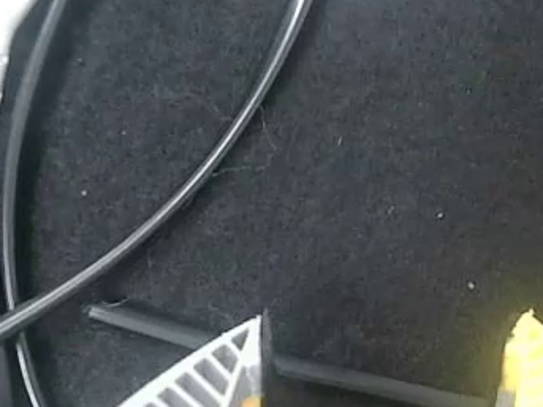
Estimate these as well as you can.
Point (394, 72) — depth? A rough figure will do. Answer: Roughly 16 centimetres.
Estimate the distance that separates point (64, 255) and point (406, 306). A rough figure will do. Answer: Roughly 7 centimetres.
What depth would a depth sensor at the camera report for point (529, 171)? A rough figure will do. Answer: Roughly 16 centimetres.
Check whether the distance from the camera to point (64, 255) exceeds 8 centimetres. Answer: Yes.
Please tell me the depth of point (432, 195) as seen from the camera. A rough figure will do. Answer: Roughly 16 centimetres.
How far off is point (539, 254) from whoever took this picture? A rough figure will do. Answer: Roughly 16 centimetres.
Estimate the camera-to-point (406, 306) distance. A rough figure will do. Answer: Roughly 15 centimetres.
